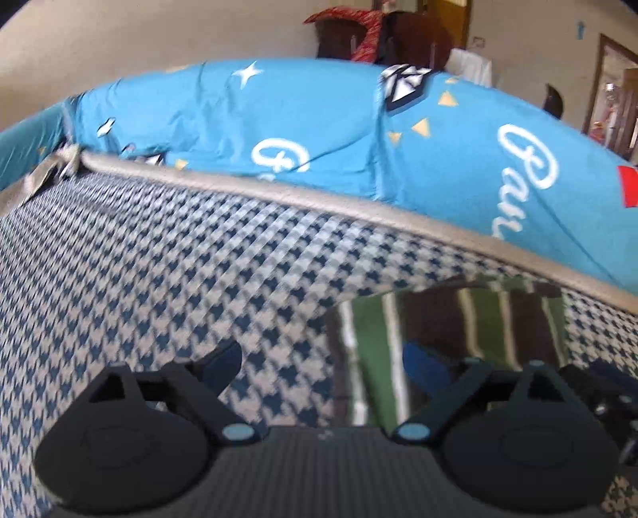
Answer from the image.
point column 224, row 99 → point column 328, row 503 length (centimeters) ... 43.5
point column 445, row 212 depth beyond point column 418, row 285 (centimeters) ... 6.4
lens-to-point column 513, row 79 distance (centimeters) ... 246.3
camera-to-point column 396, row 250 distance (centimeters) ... 28.7
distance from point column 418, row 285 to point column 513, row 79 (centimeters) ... 392.8
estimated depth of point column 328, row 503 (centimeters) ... 4.0
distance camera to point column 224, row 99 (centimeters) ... 34.1
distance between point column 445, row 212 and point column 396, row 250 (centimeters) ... 8.7
